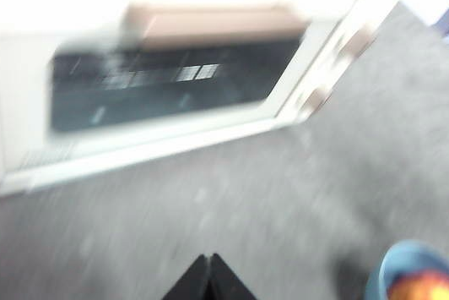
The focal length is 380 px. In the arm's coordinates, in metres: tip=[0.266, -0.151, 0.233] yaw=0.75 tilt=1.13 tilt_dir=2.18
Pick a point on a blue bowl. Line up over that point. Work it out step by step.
Blue bowl: at (408, 256)
Where the gripper would land: below the image
Gap right in the image ≈ 0.263 m
Gap up in the image ≈ 0.143 m
Image right, in the arm's axes = (cos(yaw), sin(yaw)) = (cos(0.75), sin(0.75)) = (0.732, 0.682)
Image up, in the arm's axes = (-sin(yaw), cos(yaw)) = (-0.682, 0.732)
Move = gap right * image right + gap up * image up = 0.263 * (0.732, 0.682) + 0.143 * (-0.682, 0.732) = (0.095, 0.284) m
New position = tip + move = (0.266, -0.151) + (0.095, 0.284) = (0.361, 0.133) m
Distance to move = sqrt(0.095^2 + 0.284^2) = 0.299 m
Lined up before the move (within 0.02 m)? 0.299 >= 0.02, so no
